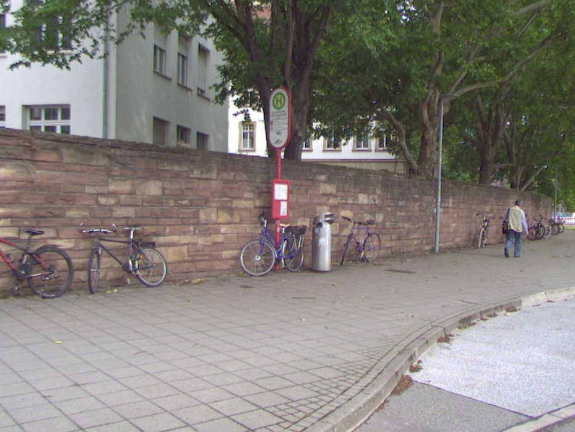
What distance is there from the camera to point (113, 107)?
1871cm

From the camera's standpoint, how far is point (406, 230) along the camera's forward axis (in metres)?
17.1

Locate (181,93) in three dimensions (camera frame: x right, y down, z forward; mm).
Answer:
(-4054, -4491, 23466)

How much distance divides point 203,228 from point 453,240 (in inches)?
434

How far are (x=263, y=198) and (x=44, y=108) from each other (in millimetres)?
10612

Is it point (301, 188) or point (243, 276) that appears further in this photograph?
point (301, 188)

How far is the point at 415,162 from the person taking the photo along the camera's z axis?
2007cm

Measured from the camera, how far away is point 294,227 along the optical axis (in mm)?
12812

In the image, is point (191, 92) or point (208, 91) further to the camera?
point (208, 91)

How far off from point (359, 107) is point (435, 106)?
2.55m

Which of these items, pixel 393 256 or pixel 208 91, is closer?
pixel 393 256

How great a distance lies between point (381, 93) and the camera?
1790 cm

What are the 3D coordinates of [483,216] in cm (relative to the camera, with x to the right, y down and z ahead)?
(710, 3, 2219)

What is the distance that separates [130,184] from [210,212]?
179 centimetres

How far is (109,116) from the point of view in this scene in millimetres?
18722

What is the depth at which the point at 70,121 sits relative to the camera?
62.4 feet

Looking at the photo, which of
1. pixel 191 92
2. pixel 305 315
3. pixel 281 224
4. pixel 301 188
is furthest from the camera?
pixel 191 92

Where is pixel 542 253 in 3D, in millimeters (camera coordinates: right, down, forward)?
(7921, 1102, 18948)

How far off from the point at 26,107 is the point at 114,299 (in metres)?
13.3

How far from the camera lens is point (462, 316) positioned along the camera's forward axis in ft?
27.4

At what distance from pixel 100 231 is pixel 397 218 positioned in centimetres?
921

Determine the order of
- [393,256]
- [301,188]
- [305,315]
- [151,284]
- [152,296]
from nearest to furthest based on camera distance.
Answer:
[305,315], [152,296], [151,284], [301,188], [393,256]

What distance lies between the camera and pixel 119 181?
385 inches
